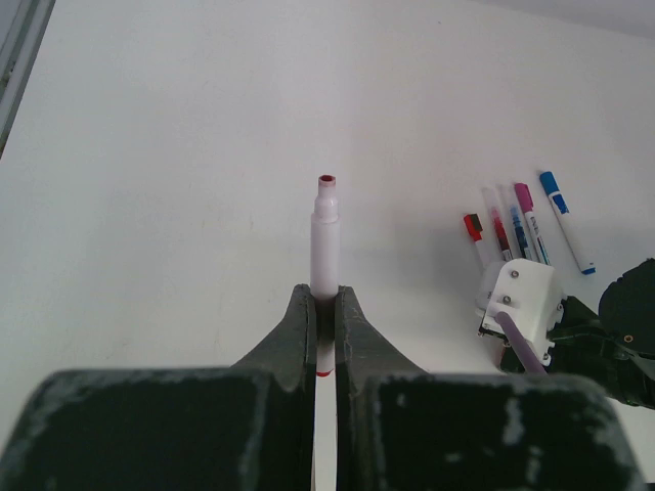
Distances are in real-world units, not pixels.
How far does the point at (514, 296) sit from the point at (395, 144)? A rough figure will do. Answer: approx 11 in
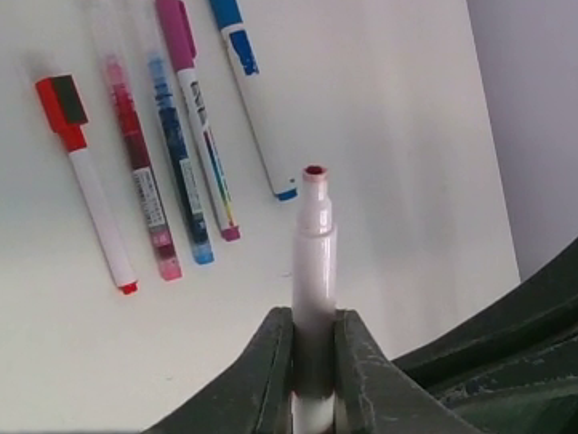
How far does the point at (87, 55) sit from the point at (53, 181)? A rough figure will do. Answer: approx 3 in
